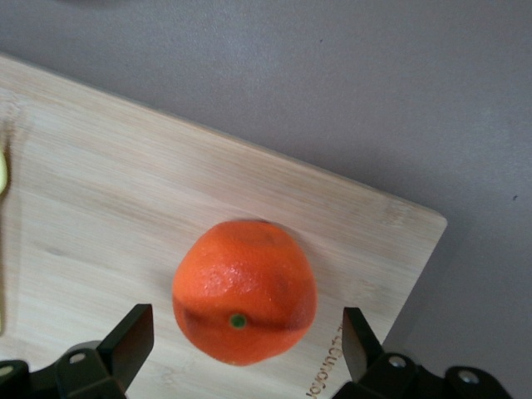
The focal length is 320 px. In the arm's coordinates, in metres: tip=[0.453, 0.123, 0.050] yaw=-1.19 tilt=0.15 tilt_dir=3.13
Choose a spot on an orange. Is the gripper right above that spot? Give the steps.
Orange: at (244, 293)
Where the gripper would land: (248, 324)
Offset right in the picture ~ 0.001 m
Offset up in the picture ~ 0.024 m
Picture right, in the arm's axes = (cos(yaw), sin(yaw)) = (cos(-1.19), sin(-1.19)) = (0.372, -0.928)
Picture up, in the arm's axes = (-sin(yaw), cos(yaw)) = (0.928, 0.372)
Move = offset right * picture right + offset up * picture up = 0.001 * (0.372, -0.928) + 0.024 * (0.928, 0.372) = (0.023, 0.008) m
Goal = tip + move = (0.453, 0.123) + (0.023, 0.008) = (0.476, 0.131) m
Distance to move = sqrt(0.023**2 + 0.008**2) = 0.024 m
Lined up (within 0.02 m)? 0.024 >= 0.02, so no
